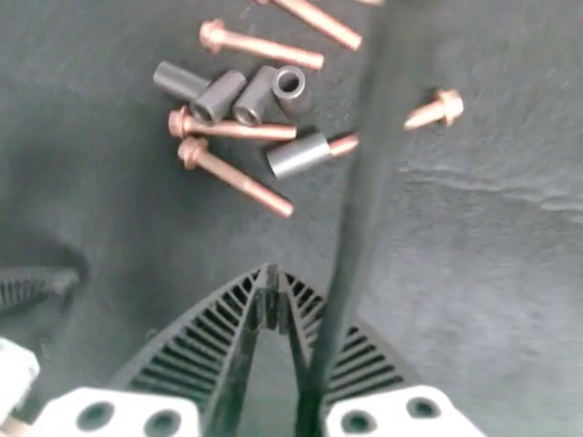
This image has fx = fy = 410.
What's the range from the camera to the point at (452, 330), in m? 0.222 m.
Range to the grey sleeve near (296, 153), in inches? 9.4 in.
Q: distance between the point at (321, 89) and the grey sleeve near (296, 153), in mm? 44 mm.
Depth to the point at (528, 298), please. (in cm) 22.0 cm.
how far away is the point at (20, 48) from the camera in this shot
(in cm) 27.6 cm.
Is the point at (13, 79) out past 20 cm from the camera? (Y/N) Y.
